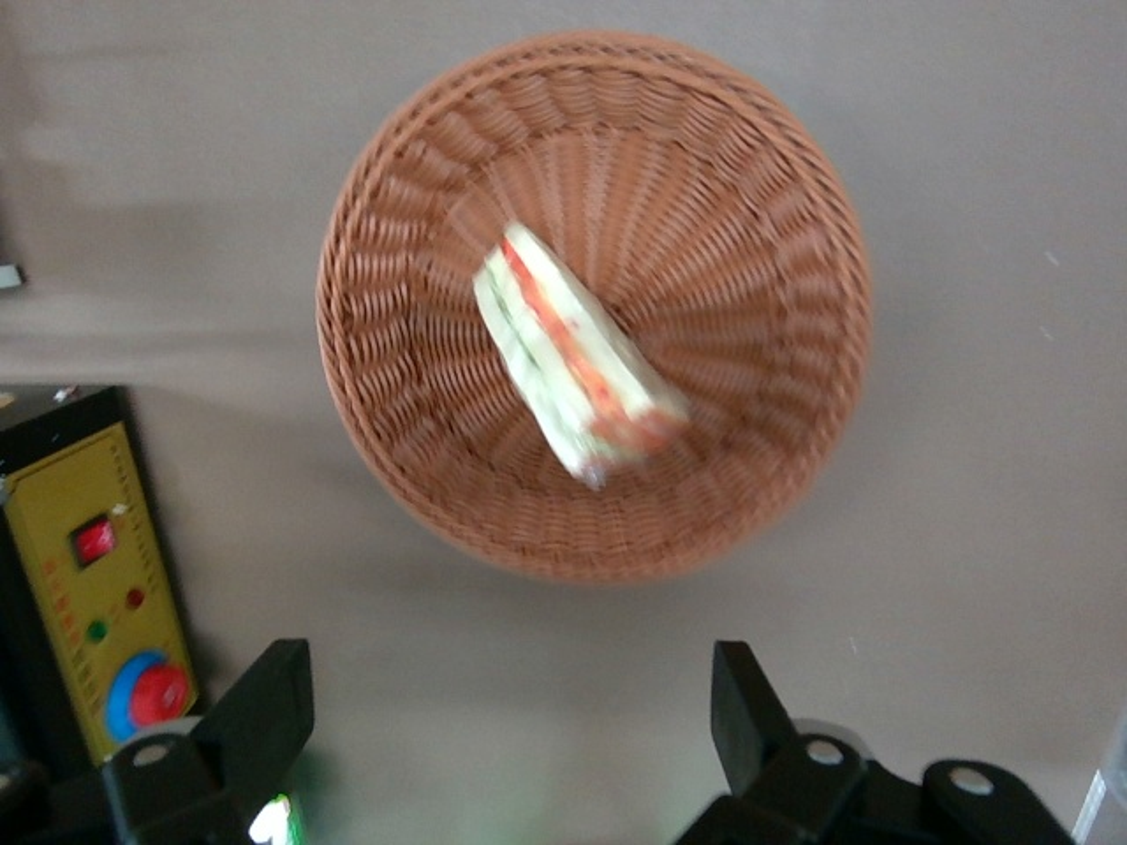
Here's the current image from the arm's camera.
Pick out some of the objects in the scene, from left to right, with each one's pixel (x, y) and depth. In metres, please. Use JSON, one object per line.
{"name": "yellow black control box", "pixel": [94, 650], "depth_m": 0.421}
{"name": "wrapped sandwich", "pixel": [596, 402], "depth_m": 0.302}
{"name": "brown wicker basket", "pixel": [699, 210], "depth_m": 0.374}

